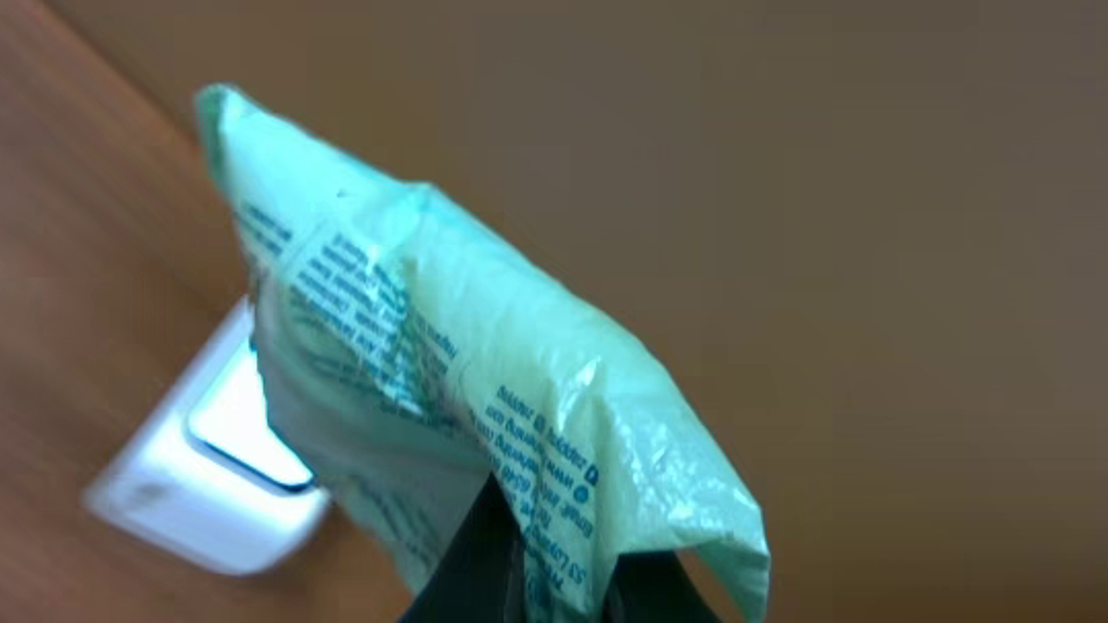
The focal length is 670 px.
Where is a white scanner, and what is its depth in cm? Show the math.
Pixel: (223, 475)
Edges: (163, 401), (317, 525)
Size in the image = √((317 − 163)² + (525 − 401)²) = 198 px
Real size ≈ 9.8 cm
Depth = focal length × real size ÷ size in the image = 670 × 9.8 ÷ 198 = 33.2 cm
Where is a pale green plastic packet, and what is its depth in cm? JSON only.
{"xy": [449, 367], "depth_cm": 8.5}
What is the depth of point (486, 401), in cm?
8.1
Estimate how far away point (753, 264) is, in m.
0.403
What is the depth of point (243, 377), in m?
0.338
